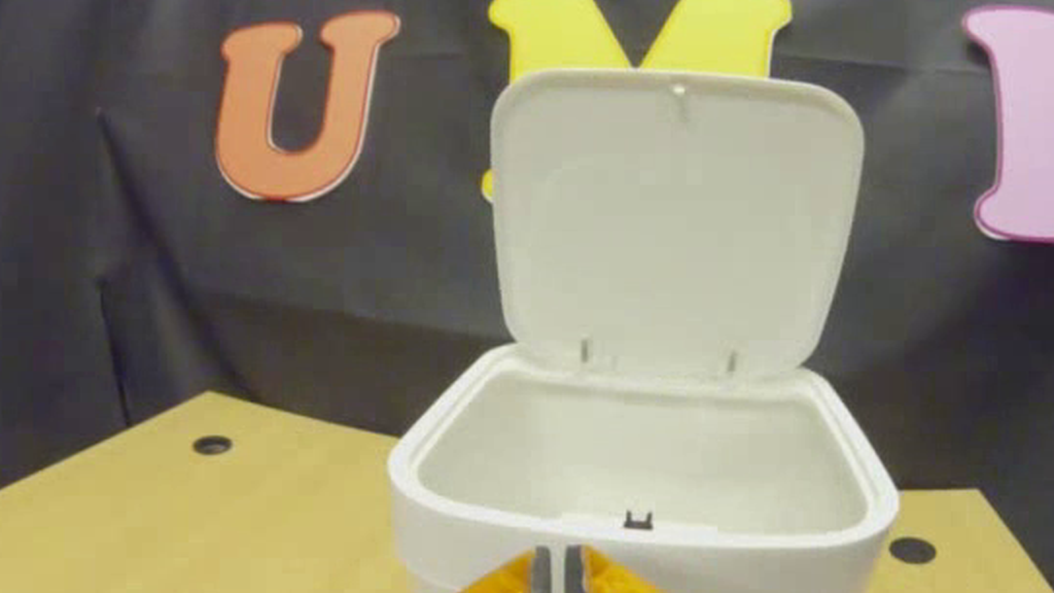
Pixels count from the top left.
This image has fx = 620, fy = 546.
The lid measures 20.5 cm across.
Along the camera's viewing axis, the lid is 33.8 cm out.
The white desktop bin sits 36.7 cm from the camera.
